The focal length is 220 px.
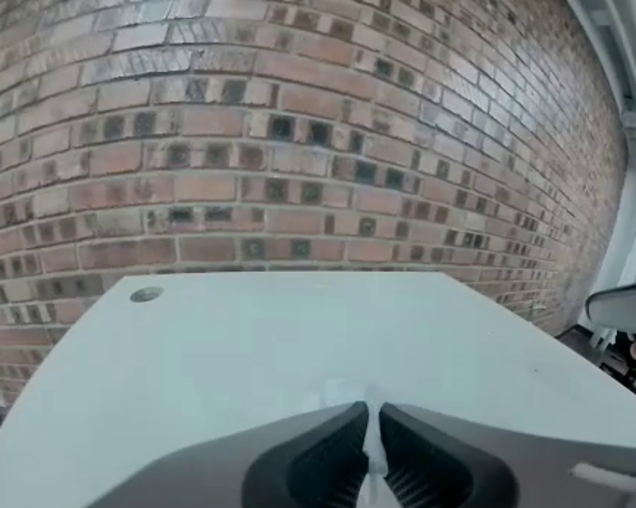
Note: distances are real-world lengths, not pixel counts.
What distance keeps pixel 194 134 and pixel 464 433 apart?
1.712ft

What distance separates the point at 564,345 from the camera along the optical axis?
0.227 metres

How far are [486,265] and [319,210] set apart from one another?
65.1 centimetres

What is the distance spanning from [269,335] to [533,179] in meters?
1.044

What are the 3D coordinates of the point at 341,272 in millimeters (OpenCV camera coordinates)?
(53, 42, 511)

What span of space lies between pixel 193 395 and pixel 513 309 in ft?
4.226

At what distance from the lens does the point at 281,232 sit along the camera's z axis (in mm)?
477

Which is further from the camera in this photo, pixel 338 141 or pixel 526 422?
pixel 338 141

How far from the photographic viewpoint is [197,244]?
44.2cm

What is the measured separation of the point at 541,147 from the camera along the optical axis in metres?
0.580

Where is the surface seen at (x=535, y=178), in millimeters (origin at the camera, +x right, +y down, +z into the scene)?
(829, -351, 616)

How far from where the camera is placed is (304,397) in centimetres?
17.9

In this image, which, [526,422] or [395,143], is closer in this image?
[526,422]

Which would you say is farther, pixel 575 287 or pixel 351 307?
pixel 575 287

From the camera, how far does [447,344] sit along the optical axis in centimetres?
25.6

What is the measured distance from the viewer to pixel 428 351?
0.243 m

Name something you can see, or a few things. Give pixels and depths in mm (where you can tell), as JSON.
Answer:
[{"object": "thin white tissue", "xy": [373, 452]}, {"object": "tabletop", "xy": [266, 345], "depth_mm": 249}]

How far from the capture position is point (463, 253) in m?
0.621
